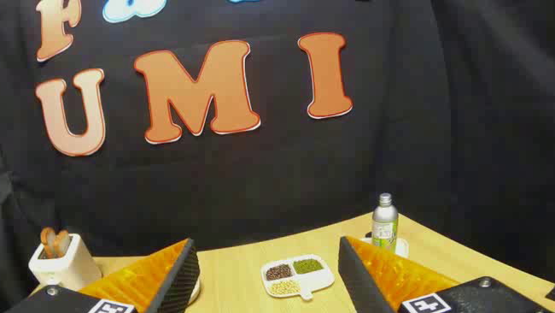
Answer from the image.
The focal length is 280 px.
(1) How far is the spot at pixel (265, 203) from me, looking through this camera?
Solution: 0.885 metres
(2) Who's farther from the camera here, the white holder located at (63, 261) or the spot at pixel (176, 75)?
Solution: The spot at pixel (176, 75)
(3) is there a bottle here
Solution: Yes
